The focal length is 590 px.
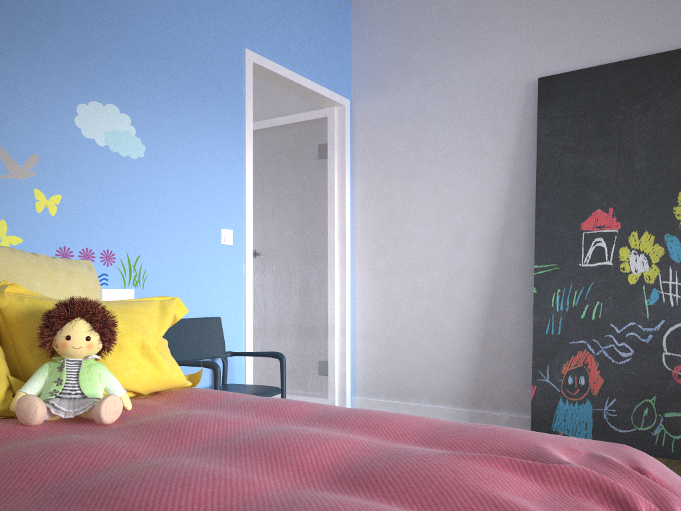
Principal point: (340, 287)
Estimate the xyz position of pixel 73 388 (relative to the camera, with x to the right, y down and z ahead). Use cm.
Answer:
(-69, 26, 151)

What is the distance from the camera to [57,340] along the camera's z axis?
4.96 ft

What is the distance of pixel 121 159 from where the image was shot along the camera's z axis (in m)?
2.57

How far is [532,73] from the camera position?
3399mm

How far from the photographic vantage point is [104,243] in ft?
8.18

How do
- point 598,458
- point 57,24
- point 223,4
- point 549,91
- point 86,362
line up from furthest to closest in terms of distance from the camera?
1. point 549,91
2. point 223,4
3. point 57,24
4. point 86,362
5. point 598,458

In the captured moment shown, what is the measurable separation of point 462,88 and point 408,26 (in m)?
0.61

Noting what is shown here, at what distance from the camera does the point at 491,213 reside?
3529 mm

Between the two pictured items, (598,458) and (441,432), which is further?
(441,432)

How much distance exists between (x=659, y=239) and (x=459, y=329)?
1213mm

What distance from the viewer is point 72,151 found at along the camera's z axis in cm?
238

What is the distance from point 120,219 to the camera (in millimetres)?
2563

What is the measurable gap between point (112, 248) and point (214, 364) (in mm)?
675

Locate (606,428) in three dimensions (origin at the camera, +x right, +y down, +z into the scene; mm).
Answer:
(1336, 703, 2954)

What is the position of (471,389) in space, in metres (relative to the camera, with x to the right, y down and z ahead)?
(0.80, 0.62, 3.59)

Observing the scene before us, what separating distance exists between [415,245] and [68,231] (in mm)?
2144

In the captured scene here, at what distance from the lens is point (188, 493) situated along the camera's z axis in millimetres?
905

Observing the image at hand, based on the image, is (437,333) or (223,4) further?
(437,333)

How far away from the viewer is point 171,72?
2.80 metres

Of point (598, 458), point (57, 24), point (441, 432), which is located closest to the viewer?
point (598, 458)

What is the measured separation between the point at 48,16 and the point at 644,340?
3010mm

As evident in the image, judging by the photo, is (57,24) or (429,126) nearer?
(57,24)

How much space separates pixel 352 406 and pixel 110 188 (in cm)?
225
